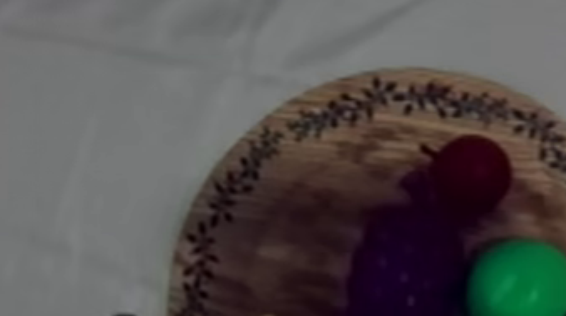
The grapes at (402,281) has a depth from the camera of 34 cm.
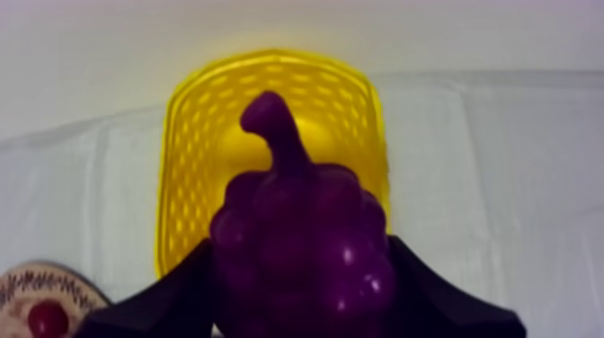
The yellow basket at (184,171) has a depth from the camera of 29 cm.
